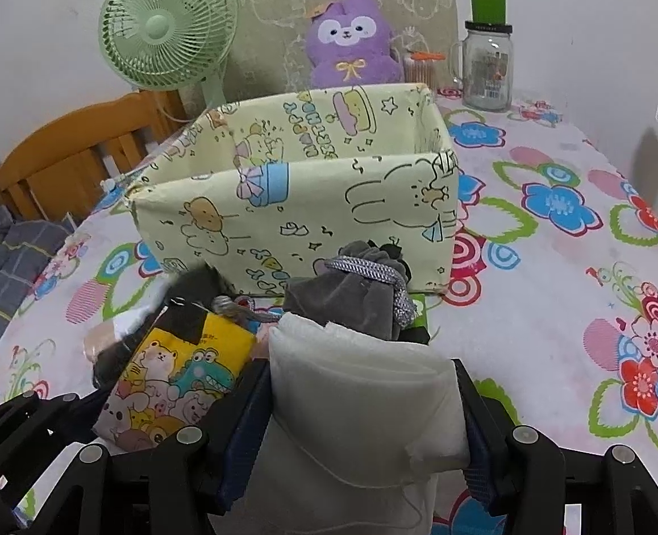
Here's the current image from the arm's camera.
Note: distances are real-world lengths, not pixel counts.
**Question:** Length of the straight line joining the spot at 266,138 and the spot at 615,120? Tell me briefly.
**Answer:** Close to 0.707 meters.

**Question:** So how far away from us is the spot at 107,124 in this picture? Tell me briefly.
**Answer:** The camera is 0.653 meters from the spot at 107,124.

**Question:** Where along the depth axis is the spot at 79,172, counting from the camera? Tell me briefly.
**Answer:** I'd say 0.757 meters.

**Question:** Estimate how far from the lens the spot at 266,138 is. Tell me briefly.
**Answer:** 0.303 meters from the camera.

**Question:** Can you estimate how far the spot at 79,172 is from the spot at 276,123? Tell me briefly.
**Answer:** Around 0.801 meters.

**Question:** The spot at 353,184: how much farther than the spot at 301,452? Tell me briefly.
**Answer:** About 0.072 meters.

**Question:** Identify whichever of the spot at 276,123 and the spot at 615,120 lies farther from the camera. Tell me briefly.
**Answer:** Probably the spot at 615,120.

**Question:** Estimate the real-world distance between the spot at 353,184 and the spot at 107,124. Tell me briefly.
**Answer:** Around 0.783 meters, point to point.

